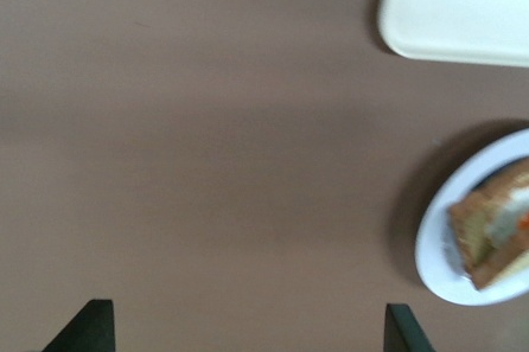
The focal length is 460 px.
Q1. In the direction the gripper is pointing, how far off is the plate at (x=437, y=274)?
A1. around 12.1 in

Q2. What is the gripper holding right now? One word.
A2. nothing

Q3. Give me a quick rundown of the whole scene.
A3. A plain brown surface fills most of the view, with a white plate of what looks like bread or a sandwich at the right edge. Part of a white, rounded-corner item shows at the top right. Two dark gripper fingers poke in at the bottom, open and empty.

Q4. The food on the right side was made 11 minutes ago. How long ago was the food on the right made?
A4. 11 minutes ago

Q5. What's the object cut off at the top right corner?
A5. a white, tray-like item with rounded corners

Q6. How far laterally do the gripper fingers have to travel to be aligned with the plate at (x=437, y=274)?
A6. 6.9 in right

